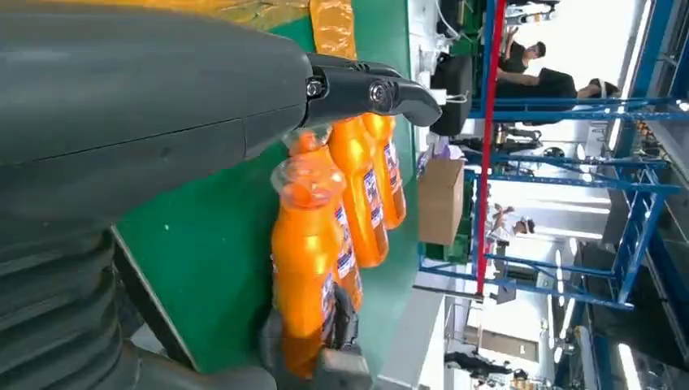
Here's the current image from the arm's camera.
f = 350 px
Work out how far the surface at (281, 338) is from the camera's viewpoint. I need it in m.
0.435m
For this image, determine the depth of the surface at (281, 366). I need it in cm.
44.1cm
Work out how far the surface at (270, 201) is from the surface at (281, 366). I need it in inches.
8.3in
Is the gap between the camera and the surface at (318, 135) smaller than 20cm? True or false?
false
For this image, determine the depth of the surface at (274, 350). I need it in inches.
17.2in
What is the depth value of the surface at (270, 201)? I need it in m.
0.449m
